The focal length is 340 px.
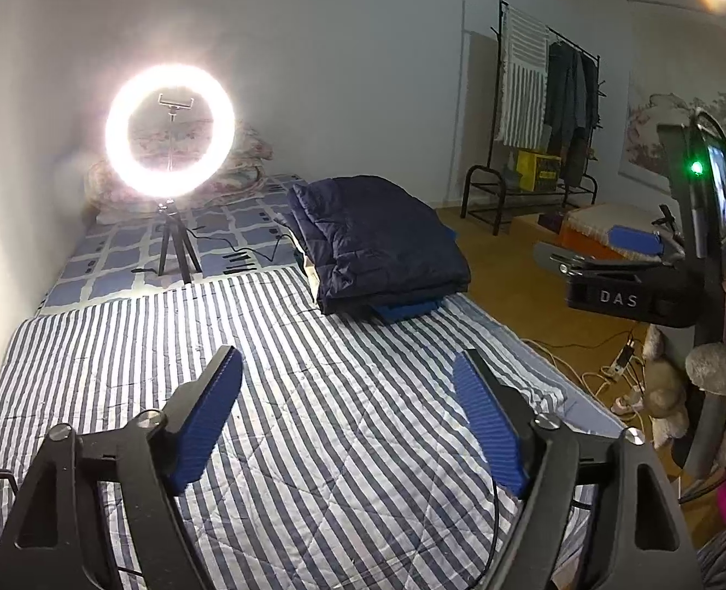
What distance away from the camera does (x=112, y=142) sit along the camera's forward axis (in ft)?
1.424

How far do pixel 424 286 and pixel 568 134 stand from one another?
2.051 metres

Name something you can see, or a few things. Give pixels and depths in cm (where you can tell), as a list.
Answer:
- ring light [170, 132]
- bed [289, 410]: 42.7 cm
- striped quilt [136, 356]: 45.9 cm

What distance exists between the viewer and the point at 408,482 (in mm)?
349

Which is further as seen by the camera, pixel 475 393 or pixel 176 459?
pixel 475 393

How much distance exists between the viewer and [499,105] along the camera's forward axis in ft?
5.511

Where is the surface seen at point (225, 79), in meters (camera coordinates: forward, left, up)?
(1.286, 0.666, 1.042)

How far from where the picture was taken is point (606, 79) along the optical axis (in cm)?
201.1

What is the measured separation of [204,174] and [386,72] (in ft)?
5.175

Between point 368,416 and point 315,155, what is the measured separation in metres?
1.624

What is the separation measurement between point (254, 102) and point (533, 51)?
5.912 ft

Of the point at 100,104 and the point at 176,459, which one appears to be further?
the point at 100,104

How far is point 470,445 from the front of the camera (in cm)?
39.4

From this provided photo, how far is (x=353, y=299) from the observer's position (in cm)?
52.8

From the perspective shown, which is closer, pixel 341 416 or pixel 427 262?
pixel 341 416

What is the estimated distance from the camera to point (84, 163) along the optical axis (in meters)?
0.876

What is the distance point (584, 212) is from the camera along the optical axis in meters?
1.532

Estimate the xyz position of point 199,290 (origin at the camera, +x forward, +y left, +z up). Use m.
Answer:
(0.644, 0.340, 0.004)
